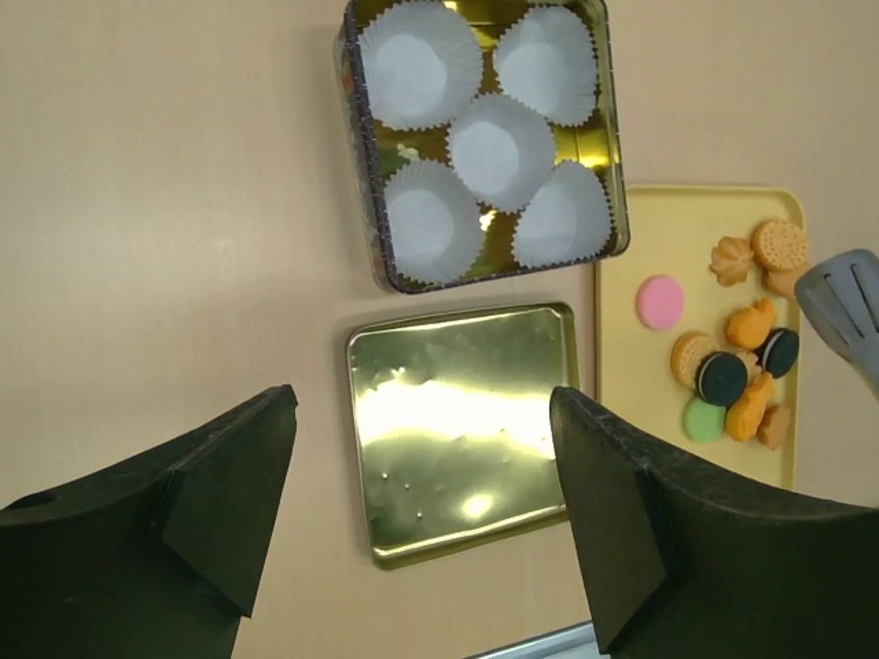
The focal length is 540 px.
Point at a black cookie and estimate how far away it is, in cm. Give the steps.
Pixel: (721, 376)
Opposite edges: (722, 352), (722, 405)
Apparent size = 405 − 352 = 53 px
Real size ≈ 4.5 cm
Distance = focal length × real size / apparent size = 540 × 4.5 / 53 = 45.8 cm
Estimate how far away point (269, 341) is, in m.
0.344
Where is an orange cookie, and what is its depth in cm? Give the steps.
Pixel: (779, 243)
Opposite edges: (780, 220), (780, 269)
Apparent size = 269 − 220 = 49 px
Real size ≈ 4.4 cm
Distance = focal length × real size / apparent size = 540 × 4.4 / 49 = 48.5 cm
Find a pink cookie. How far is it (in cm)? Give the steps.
Pixel: (661, 294)
Opposite edges: (659, 276), (659, 328)
Apparent size = 328 − 276 = 52 px
Real size ≈ 4.3 cm
Distance = focal length × real size / apparent size = 540 × 4.3 / 52 = 44.7 cm
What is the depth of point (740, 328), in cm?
45.7
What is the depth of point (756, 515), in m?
0.060
